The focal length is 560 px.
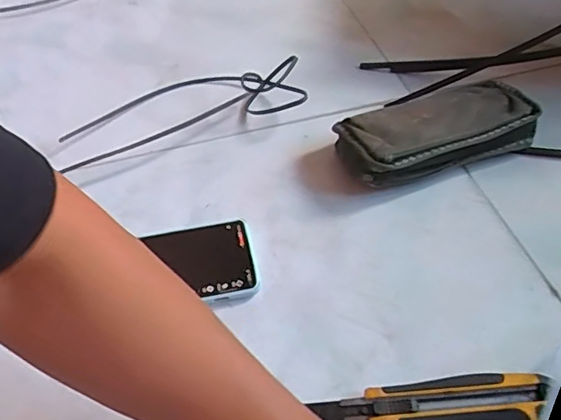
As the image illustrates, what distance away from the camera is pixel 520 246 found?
0.498 metres

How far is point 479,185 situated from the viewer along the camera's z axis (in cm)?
53.7

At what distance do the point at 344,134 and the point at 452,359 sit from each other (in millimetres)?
224

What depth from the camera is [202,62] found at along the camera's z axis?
65.4 centimetres

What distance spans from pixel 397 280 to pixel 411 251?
0.115ft

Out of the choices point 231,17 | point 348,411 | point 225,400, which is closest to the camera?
point 225,400

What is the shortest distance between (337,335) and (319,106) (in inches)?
10.46

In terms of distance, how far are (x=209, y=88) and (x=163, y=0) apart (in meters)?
0.195

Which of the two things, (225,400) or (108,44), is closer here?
(225,400)

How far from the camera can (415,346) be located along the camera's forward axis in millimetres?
428

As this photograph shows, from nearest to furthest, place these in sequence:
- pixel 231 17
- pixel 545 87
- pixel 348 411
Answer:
pixel 348 411 → pixel 545 87 → pixel 231 17

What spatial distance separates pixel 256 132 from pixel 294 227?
125 millimetres

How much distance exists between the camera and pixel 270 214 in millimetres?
521

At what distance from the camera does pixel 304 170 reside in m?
0.554

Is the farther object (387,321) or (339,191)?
(339,191)

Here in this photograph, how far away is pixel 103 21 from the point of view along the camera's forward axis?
709mm

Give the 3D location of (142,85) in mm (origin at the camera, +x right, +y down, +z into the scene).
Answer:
(-155, -140, 626)

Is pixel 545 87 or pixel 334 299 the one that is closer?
pixel 334 299

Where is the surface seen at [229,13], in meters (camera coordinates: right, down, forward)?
(-0.065, -0.250, 0.711)

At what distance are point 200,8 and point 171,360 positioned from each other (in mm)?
555

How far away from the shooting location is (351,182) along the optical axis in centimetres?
54.1

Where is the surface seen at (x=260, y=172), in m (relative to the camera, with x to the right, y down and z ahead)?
(-0.020, -0.037, 0.552)

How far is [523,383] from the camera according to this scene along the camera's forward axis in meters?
0.399
